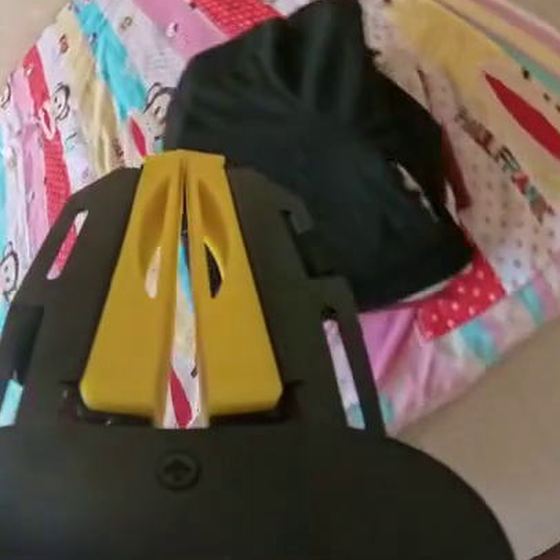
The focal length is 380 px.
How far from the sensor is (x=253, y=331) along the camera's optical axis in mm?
76

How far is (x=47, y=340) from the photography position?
0.064 m

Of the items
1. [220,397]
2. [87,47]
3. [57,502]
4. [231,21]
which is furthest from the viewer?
[87,47]

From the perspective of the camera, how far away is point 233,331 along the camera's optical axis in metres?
0.075

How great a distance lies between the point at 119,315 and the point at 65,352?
0.013 m

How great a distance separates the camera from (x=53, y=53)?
2.824 feet

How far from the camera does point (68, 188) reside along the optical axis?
70.4 cm

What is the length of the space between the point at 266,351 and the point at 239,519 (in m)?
0.031

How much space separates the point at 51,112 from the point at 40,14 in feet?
1.515

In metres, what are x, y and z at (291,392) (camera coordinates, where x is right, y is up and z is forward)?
(0.003, -0.020, 0.071)

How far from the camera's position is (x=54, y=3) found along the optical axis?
86.3cm

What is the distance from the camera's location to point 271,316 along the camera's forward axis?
0.257 feet

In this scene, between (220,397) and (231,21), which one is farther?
(231,21)

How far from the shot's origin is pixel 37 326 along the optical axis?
0.217ft

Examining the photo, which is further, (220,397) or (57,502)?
(220,397)

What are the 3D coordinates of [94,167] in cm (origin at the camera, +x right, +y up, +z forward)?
(-35.7, 20.9, 66.4)

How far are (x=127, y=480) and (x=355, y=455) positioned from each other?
0.033m

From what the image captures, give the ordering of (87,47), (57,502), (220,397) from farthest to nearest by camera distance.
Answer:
1. (87,47)
2. (220,397)
3. (57,502)

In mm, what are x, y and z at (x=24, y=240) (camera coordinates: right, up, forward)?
(-582, 65, 758)

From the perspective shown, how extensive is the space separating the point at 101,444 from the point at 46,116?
105.1 centimetres

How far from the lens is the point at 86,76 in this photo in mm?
750

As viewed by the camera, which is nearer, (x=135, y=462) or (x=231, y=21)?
(x=135, y=462)
